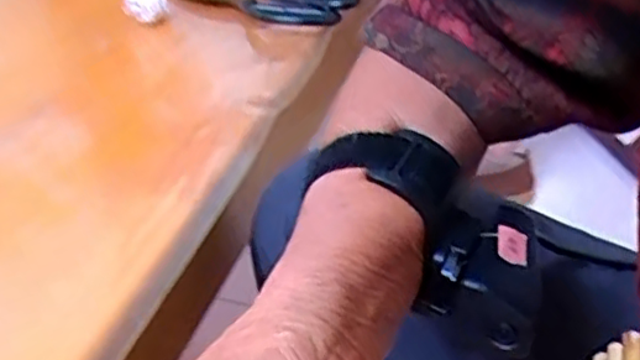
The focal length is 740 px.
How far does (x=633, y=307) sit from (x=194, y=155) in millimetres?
275

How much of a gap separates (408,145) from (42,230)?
227 millimetres

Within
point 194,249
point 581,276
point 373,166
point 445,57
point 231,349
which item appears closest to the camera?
point 231,349

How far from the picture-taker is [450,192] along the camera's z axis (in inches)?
11.71

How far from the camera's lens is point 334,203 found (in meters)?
0.273

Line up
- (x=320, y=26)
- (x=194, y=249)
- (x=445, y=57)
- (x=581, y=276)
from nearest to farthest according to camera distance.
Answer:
(x=445, y=57) < (x=194, y=249) < (x=581, y=276) < (x=320, y=26)

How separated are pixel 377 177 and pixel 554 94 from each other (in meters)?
0.097

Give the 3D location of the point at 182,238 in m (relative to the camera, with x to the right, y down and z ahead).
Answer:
(-0.075, 0.032, 0.397)

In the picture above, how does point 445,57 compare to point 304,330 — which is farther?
point 445,57

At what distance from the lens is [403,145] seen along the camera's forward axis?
0.291m

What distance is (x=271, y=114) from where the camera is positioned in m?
0.496

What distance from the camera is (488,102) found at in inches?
12.45

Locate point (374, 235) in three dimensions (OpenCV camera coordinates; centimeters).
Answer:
(1.9, 2.0, 26.1)

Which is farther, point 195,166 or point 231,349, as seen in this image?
point 195,166

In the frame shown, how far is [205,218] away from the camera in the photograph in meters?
0.408

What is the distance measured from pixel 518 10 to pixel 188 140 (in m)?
0.242

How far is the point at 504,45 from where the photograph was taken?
317 mm

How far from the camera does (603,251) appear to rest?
17.55 inches

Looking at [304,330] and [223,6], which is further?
[223,6]

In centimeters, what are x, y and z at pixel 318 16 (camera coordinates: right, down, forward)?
(-0.2, -13.4, 61.0)

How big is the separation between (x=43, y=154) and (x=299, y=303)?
0.295 metres

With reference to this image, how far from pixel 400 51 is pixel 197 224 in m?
0.154

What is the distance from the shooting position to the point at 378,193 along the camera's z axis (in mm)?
273
